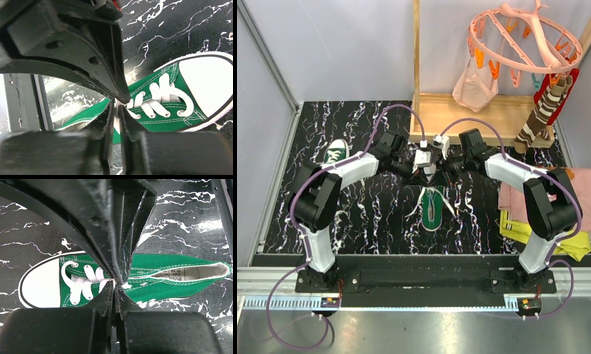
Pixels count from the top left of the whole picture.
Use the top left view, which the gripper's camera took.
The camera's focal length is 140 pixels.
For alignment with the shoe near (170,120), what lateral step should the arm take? right by 0.066 metres
